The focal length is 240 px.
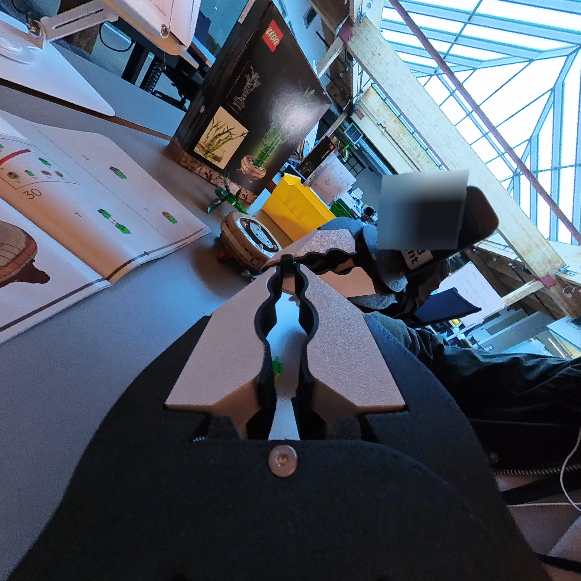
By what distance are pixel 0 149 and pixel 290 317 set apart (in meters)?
0.32

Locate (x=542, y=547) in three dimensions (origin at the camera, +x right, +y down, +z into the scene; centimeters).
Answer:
(24.1, 24.6, 23.4)

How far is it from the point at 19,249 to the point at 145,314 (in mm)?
85

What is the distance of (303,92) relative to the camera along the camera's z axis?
44.3cm

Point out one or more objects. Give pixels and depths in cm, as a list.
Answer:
- dark set box (251,110): 41.9 cm
- open instruction booklet (78,204): 20.2 cm

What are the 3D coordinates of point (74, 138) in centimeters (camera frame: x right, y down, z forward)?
(-24.3, -17.2, 27.5)

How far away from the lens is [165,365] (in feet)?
0.25

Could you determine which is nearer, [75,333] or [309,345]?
[309,345]

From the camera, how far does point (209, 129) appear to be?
413mm

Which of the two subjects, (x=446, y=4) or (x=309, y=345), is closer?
(x=309, y=345)

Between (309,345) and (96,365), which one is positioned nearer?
(309,345)

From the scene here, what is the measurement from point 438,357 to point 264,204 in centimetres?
50.2

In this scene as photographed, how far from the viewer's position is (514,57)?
4873mm

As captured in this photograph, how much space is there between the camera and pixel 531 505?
255 mm

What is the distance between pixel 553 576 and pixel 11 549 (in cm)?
39.4

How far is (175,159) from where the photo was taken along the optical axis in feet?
1.42

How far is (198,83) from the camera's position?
7.794ft

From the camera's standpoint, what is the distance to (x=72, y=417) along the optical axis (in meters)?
0.13
